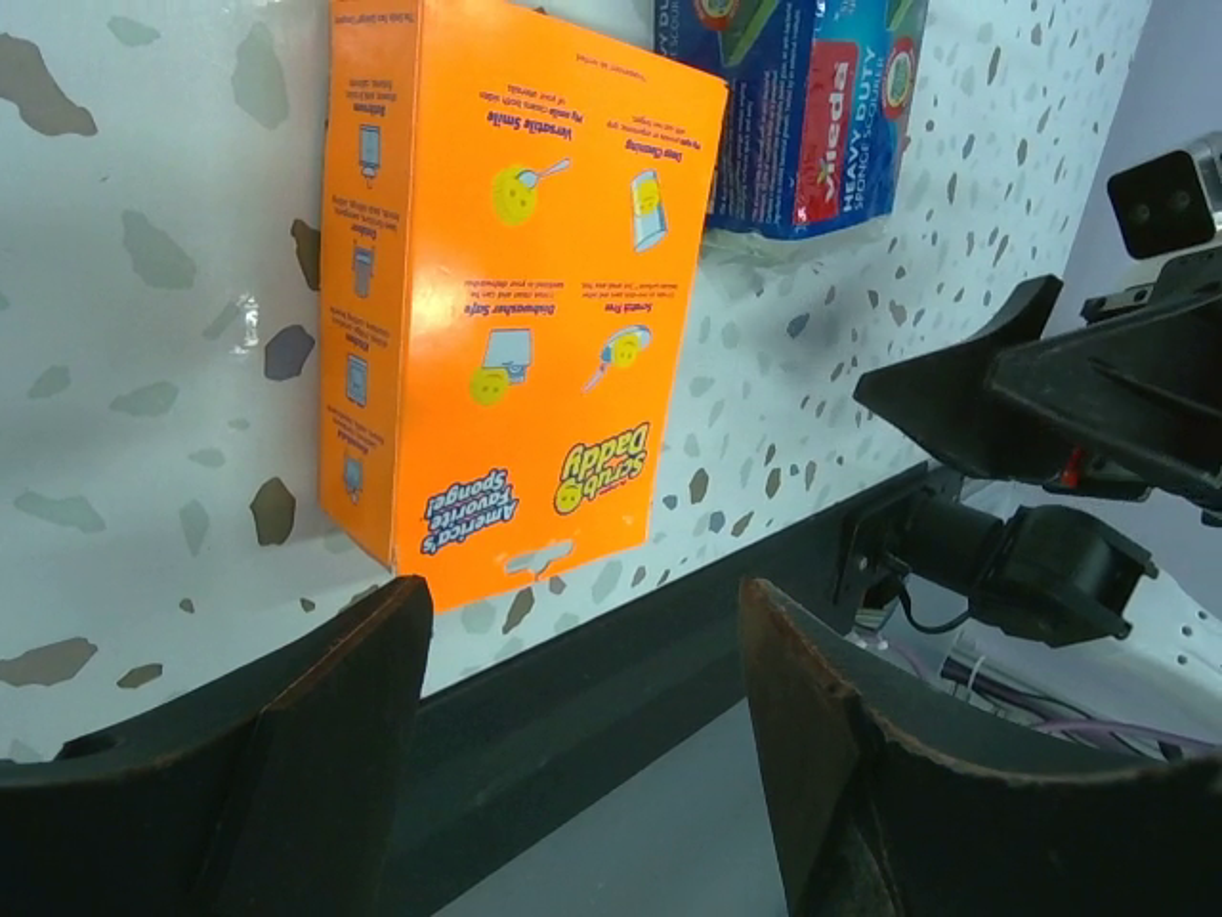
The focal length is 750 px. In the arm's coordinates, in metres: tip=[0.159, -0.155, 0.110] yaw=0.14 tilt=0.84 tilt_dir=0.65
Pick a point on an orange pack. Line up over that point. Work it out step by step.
Orange pack: pixel (520, 161)
Spot straight below the gripper: (418, 482)
Error right in the picture ~ 0.035 m
Error up in the picture ~ 0.074 m
Picture right, in the arm's axes = (cos(yaw), sin(yaw)) = (cos(0.14), sin(0.14)) = (0.990, 0.140)
Picture up, in the arm's axes = (-sin(yaw), cos(yaw)) = (-0.140, 0.990)
Move = error right * picture right + error up * picture up = 0.035 * (0.990, 0.140) + 0.074 * (-0.140, 0.990) = (0.024, 0.078) m
New position = tip + move = (0.159, -0.155) + (0.024, 0.078) = (0.183, -0.077) m
Length of the move = sqrt(0.024**2 + 0.078**2) = 0.082 m
Lined up already (within 0.02 m)? 0.082 >= 0.02, so no
